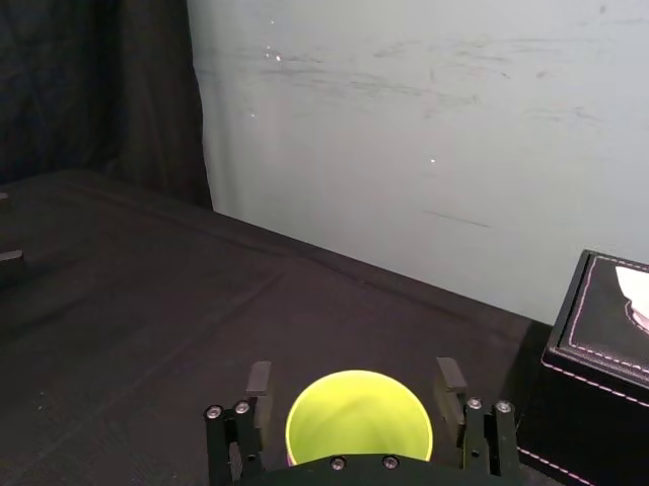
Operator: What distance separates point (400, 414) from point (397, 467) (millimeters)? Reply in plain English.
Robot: I get 93 millimetres.
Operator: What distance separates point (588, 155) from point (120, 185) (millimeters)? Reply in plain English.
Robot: I get 717 millimetres.
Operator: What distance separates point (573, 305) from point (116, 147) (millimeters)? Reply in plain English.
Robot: I get 848 millimetres.
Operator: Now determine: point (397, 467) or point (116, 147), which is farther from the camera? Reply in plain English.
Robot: That's point (116, 147).
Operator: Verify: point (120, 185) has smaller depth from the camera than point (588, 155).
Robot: No
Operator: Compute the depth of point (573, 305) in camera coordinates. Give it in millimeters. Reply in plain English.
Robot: It's roughly 240 millimetres from the lens.
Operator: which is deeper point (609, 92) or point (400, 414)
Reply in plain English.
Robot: That would be point (609, 92).
